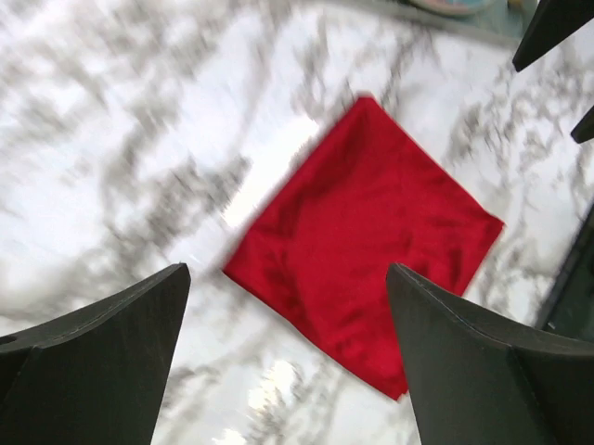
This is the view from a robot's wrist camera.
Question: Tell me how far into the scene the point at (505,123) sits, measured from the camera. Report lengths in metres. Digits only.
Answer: 0.467

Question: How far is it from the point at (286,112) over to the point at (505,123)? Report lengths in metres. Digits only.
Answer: 0.293

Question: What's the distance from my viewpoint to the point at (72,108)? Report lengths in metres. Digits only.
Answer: 0.329

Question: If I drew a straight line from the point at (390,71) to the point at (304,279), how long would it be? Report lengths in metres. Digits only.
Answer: 0.267

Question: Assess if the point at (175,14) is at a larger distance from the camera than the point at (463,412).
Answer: yes

